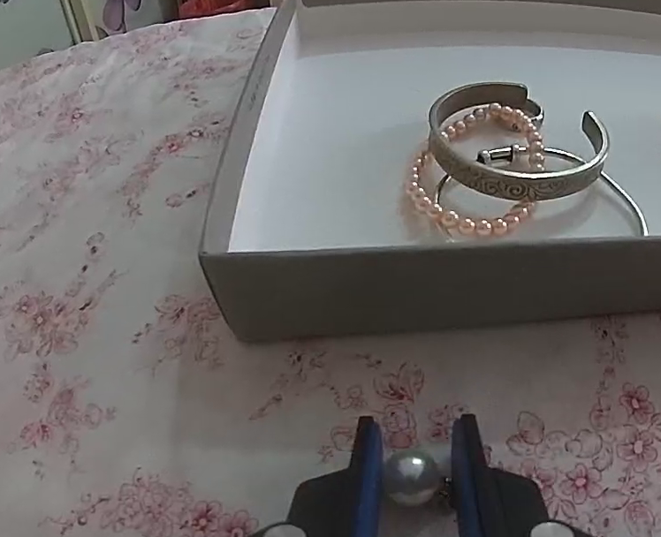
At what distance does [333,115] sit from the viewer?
230 millimetres

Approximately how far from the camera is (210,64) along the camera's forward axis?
11.47 inches

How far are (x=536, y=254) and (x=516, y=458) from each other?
0.050 m

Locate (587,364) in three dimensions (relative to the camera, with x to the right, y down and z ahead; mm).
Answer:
(69, 26, 134)

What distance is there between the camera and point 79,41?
1341 millimetres

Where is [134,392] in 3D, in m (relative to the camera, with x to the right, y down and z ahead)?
(-0.058, 0.035, 0.148)

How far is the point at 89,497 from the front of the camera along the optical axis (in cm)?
12.7

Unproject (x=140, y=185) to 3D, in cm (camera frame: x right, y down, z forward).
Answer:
(-8.0, -3.5, 21.7)

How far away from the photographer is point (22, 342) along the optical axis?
168 mm

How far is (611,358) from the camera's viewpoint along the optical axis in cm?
13.4

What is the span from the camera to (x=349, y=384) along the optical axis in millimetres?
141

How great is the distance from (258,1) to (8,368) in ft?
6.594

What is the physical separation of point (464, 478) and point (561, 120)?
174 mm

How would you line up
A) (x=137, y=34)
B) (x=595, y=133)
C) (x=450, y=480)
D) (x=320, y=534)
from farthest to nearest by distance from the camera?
(x=137, y=34)
(x=595, y=133)
(x=450, y=480)
(x=320, y=534)

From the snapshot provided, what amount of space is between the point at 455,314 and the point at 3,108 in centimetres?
33.9

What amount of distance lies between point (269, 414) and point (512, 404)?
2.49 inches

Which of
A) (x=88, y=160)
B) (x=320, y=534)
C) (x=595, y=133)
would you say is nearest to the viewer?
(x=320, y=534)

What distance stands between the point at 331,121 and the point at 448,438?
147 mm

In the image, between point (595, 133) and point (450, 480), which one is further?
point (595, 133)

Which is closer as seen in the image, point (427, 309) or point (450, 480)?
point (450, 480)

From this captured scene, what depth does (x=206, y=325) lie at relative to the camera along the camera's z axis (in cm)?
16.1

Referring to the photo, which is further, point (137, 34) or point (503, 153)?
point (137, 34)

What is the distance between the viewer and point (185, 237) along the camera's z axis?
190mm
